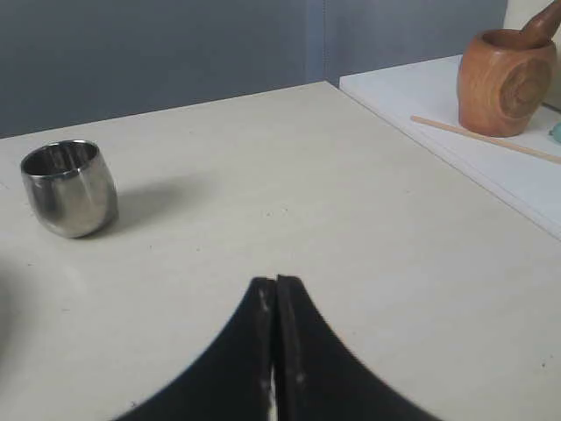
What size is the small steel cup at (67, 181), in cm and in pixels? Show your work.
True size ≈ 9.5 cm
Edge pixels: (54, 142), (86, 236)
Size in the image = √((86 − 54)² + (236 − 142)²) = 99 px
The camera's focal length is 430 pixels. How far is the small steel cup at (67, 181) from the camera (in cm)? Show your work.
Depth = focal length × true size ÷ size in the image = 430 × 9.5 ÷ 99 = 41.3 cm
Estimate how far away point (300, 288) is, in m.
0.11
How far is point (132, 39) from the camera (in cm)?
68.2
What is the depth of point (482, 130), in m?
0.53
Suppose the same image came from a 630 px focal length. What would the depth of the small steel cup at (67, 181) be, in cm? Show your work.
Depth = focal length × true size ÷ size in the image = 630 × 9.5 ÷ 99 = 60.5 cm
